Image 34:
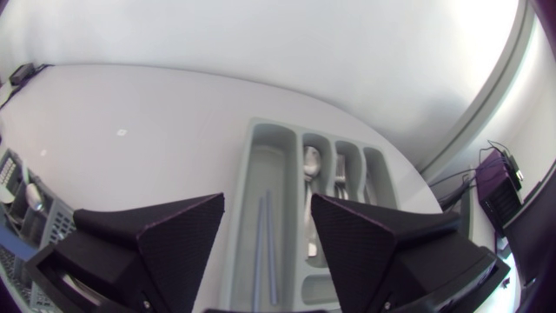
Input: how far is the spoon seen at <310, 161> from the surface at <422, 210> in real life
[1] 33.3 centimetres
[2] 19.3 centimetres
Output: 1
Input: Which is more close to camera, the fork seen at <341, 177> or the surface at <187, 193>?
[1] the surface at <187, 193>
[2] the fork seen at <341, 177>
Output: 1
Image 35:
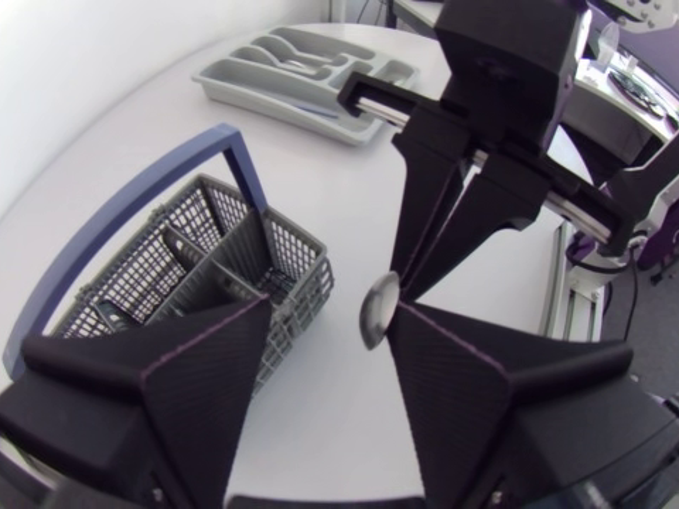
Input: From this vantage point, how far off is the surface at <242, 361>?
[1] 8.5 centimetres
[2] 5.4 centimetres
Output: 1
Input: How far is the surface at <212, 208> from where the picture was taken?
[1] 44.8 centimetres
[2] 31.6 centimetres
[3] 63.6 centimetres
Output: 2
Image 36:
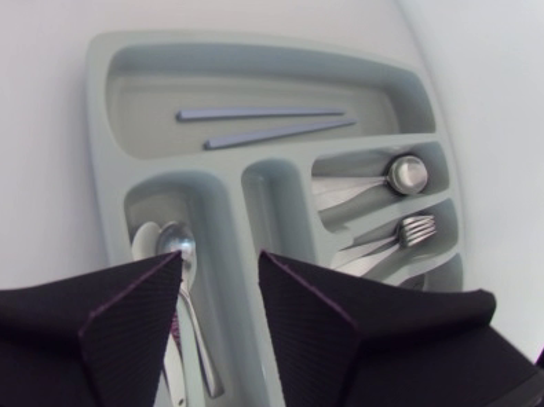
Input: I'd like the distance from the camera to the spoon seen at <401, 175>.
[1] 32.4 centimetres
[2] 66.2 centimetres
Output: 1
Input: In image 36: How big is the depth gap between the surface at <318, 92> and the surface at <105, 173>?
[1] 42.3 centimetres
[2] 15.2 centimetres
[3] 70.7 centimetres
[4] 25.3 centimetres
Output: 2
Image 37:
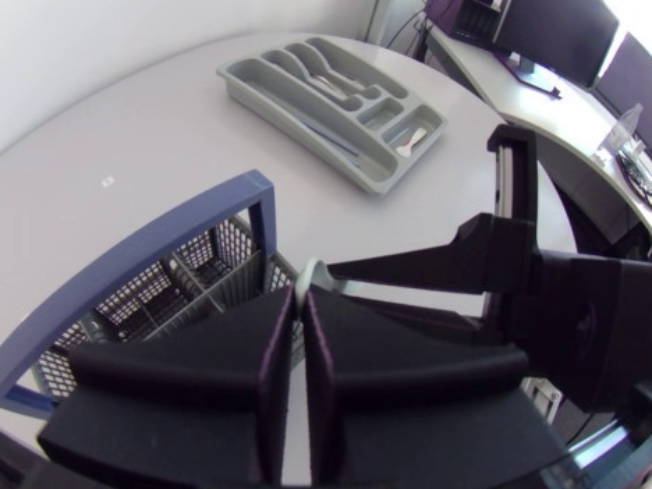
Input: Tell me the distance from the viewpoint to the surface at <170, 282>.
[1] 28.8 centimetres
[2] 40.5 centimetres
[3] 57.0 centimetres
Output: 1
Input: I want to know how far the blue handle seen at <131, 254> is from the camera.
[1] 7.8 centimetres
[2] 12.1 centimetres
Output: 2
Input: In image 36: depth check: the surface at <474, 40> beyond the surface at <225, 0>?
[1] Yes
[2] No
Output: 1
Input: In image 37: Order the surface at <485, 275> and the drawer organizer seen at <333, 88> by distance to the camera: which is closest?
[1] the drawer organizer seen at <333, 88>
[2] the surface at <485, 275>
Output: 2
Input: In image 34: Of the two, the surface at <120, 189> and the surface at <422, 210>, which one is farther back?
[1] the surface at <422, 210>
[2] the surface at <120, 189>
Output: 1
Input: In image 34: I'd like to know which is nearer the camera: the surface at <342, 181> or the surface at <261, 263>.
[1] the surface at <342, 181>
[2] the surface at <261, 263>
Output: 2
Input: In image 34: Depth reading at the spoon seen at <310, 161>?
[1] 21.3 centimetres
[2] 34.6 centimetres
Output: 2
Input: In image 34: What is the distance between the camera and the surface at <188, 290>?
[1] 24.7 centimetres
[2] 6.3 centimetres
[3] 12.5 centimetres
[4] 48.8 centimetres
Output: 2
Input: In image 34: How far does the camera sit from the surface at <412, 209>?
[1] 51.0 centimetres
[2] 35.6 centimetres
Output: 2
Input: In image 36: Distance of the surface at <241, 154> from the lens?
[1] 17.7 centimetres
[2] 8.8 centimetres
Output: 1
